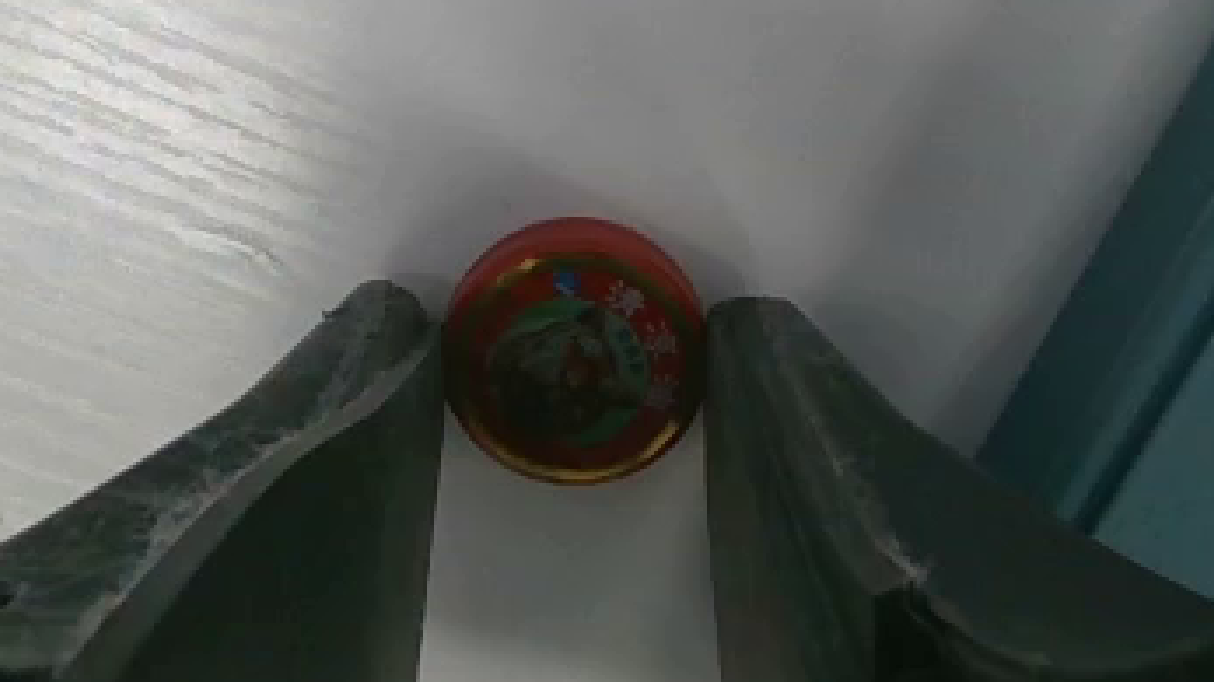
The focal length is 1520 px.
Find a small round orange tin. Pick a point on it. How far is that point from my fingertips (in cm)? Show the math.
Where the fingertips would meet: pixel (572, 326), depth ≈ 14.9 cm
Small round orange tin: pixel (572, 320), depth ≈ 14.1 cm
Forward = object depth - fingertip depth = 14.1 - 14.9 = -0.8 cm
Right of the fingertips ≈ 0.0 cm
Down from the fingertips ≈ -0.2 cm
Straight-line distance = sqrt(forward^2 + right^2 + down^2) = sqrt((-0.8)^2 + 0.0^2 + (-0.2)^2) = 0.8 cm
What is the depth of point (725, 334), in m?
0.139
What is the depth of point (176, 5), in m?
0.140
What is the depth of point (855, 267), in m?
0.148
